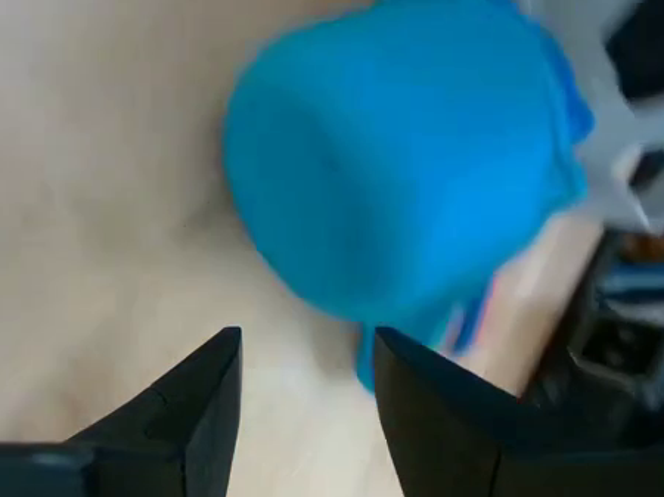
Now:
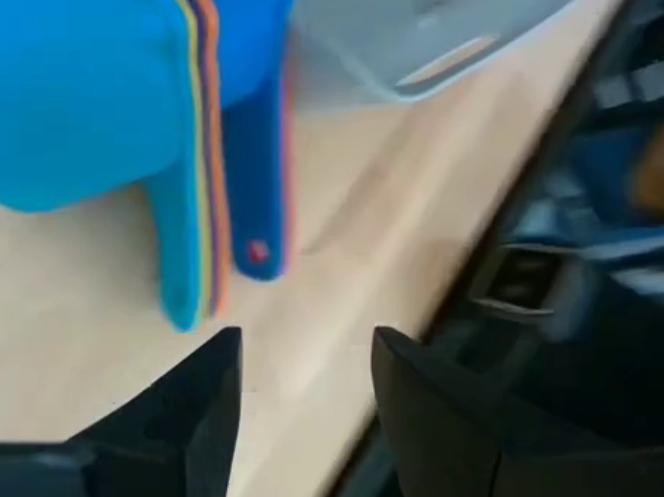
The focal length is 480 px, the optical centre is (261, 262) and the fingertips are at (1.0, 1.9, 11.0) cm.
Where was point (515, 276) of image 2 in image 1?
[615, 345]
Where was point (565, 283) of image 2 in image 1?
[662, 361]
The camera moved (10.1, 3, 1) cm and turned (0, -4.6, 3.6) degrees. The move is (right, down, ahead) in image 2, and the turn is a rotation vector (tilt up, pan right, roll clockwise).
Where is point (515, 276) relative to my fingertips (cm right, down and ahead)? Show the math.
In image 1: (615, 345)
Lens distortion: small
Without the rotation = (615, 345) rotated by (0, 4.6, -3.6) degrees = (683, 325)
Disparity in x = 683 - 515 = 168 px
Pixels from centre = 683 - 261 = 422 px
Depth = (focal length * move right - pixels from centre * move ahead) / disparity = (480 * 10.1 - 422 * 1) / 168 = (4848 - 422) / 168 = 4426 / 168 = 26.3 cm
Right of the camera = (x - centre x) * depth / focal length = (515 - 261) * 26.3 / 480 = 13.9 cm
Down from the camera = (y - centre y) * depth / focal length = (276 - 262) * 26.3 / 480 = 0.8 cm
From the fingertips = (right, down, depth) - fingertips = (13.9, 0.8, 26.3) - (1.0, 1.9, 11.0) = (12.9, -1.1, 15.3) cm
Between the fingers? no
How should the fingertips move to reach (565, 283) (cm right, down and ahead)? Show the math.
In image 1: (662, 361)
Lens distortion: small
Without the rotation = (662, 361) rotated by (0, 4.6, -3.6) degrees = (738, 340)
Disparity in x = 738 - 565 = 173 px
Pixels from centre = 738 - 261 = 477 px
Depth = (focal length * move right - pixels from centre * move ahead) / disparity = (480 * 10.1 - 477 * 1) / 173 = (4848 - 477) / 173 = 4371 / 173 = 25.3 cm
Right of the camera ~ 16.3 cm
Down from the camera ~ 1.2 cm
From the fingertips = (right, down, depth) - fingertips = (16.3, 1.2, 25.3) - (1.0, 1.9, 11.0) = (15.3, -0.7, 14.3) cm
Between the fingers? no
